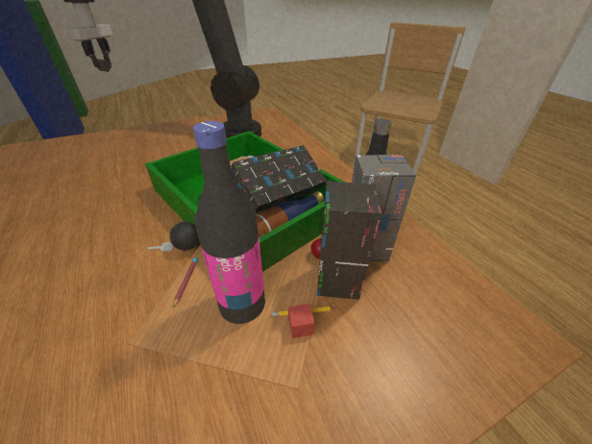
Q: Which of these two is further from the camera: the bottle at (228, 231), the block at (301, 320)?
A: the block
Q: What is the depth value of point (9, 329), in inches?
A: approximately 17.6 inches
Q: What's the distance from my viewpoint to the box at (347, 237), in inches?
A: approximately 15.8 inches
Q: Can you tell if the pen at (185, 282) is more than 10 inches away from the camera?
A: yes
